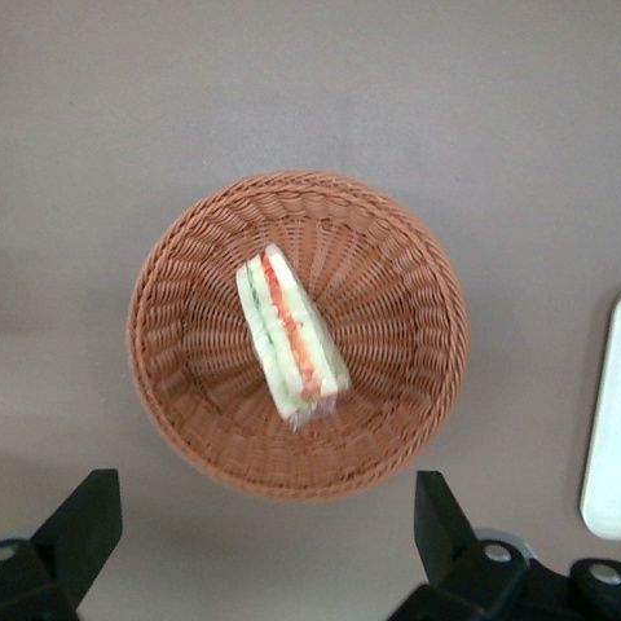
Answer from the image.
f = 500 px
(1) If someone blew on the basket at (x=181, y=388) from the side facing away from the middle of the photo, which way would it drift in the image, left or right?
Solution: Right
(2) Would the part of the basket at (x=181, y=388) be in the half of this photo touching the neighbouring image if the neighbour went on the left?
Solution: Yes
